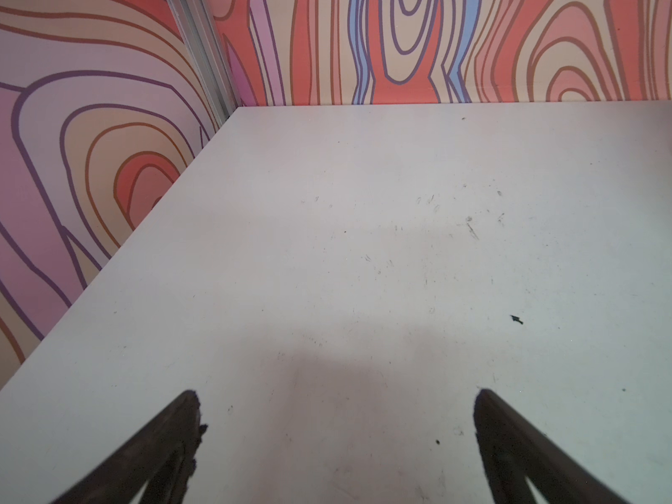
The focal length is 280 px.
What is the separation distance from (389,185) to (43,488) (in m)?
0.300

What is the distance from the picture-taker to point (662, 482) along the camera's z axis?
127 mm

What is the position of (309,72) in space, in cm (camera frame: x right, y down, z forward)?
(-3.8, -24.5, 40.6)

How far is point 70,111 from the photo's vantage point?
0.851ft

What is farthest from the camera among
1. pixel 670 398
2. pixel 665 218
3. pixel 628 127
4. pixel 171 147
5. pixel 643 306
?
pixel 171 147

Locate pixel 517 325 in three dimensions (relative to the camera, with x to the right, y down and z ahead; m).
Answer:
(0.113, 0.042, 0.176)

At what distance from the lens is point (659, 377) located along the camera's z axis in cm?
15.0

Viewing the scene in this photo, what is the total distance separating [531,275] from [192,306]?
0.245 meters

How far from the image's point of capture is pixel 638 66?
0.324 m

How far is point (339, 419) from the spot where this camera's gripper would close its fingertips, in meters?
0.072

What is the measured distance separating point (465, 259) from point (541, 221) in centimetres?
7.4

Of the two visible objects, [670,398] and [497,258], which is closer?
[670,398]

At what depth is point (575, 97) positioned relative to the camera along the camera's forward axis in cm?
35.7

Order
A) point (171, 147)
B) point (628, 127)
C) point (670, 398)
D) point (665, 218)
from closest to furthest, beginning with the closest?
point (670, 398) → point (665, 218) → point (628, 127) → point (171, 147)

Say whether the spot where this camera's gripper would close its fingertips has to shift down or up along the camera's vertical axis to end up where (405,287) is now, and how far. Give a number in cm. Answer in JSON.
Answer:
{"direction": "up", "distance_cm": 2.6}

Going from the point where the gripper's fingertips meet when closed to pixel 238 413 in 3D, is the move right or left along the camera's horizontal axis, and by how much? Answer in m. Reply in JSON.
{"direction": "left", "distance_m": 0.056}

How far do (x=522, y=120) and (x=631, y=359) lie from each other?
0.255 metres

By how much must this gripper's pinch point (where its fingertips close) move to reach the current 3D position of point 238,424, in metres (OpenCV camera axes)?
(-0.055, 0.042, 0.066)

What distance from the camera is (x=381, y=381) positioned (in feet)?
0.543

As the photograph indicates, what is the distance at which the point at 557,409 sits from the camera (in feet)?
0.483

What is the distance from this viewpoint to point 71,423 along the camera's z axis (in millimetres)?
172

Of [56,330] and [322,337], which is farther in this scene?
[56,330]

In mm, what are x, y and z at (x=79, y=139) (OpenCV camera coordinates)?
(-246, -101, 268)

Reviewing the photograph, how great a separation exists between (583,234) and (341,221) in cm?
18.6

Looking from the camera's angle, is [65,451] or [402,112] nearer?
[65,451]

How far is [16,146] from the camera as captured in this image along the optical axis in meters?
0.227

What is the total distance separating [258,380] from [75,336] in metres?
0.149
